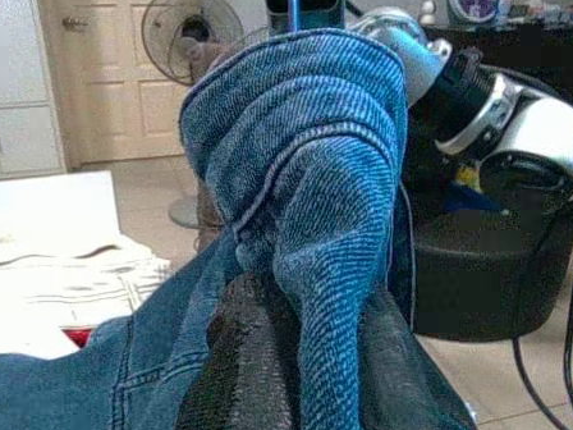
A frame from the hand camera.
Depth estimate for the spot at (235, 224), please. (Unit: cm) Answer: 9.9 cm
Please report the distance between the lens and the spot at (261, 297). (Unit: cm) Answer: 7.3 cm
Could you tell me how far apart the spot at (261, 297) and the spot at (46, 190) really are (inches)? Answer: 37.5 in
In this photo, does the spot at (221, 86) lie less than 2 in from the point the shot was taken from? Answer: no
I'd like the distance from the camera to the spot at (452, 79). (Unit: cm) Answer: 37.2 cm
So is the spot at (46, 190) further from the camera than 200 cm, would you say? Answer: no
